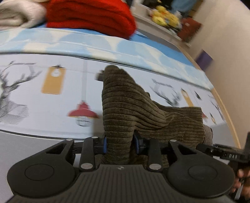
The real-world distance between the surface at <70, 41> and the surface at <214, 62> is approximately 1605mm.
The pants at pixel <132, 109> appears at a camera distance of 132mm.
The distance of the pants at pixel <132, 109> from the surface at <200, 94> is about 730mm.
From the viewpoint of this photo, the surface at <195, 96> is 575mm away.
